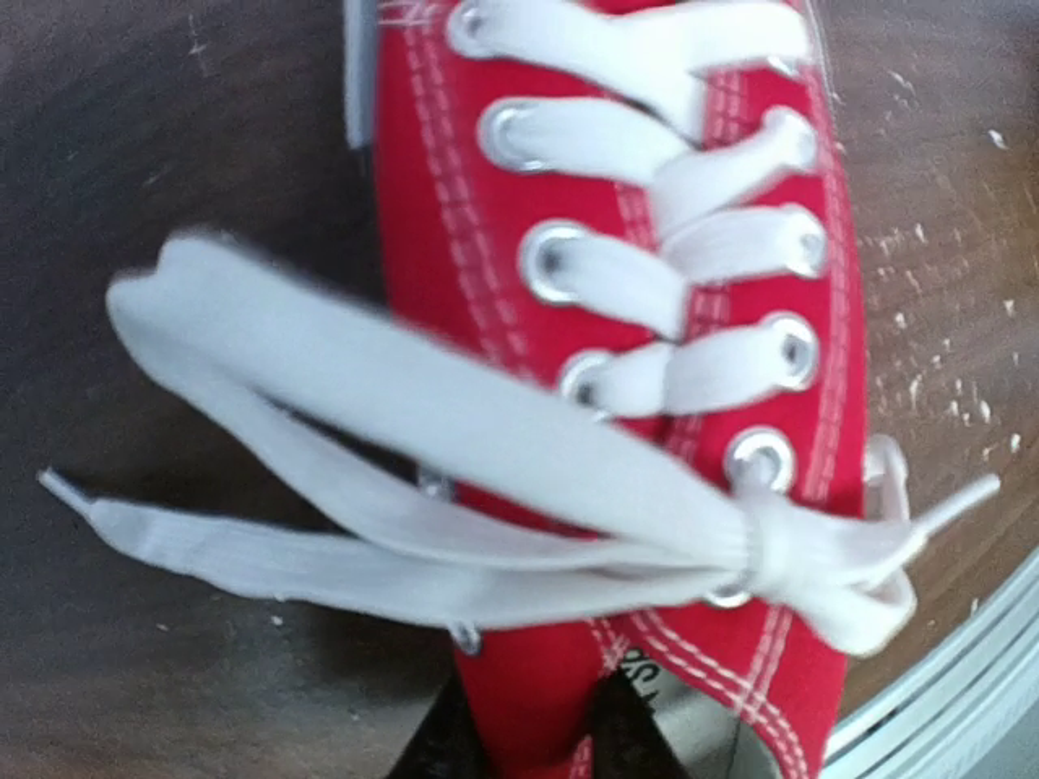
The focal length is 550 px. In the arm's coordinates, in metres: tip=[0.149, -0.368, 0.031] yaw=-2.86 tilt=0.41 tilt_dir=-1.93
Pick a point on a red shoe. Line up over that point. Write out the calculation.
Red shoe: pixel (614, 203)
Where the gripper would land: (539, 689)
Error right in the picture ~ 0.002 m
Error up in the picture ~ 0.080 m
Picture right, in the arm's axes = (cos(yaw), sin(yaw)) = (cos(-2.86), sin(-2.86)) = (-0.961, -0.278)
Picture up, in the arm's axes = (-sin(yaw), cos(yaw)) = (0.278, -0.961)
Move = error right * picture right + error up * picture up = 0.002 * (-0.961, -0.278) + 0.080 * (0.278, -0.961) = (0.020, -0.077) m
New position = tip + move = (0.149, -0.368) + (0.020, -0.077) = (0.169, -0.445) m
Distance to move = sqrt(0.020**2 + (-0.077)**2) = 0.080 m
Lined up before the move (within 0.02 m)? 0.080 >= 0.02, so no
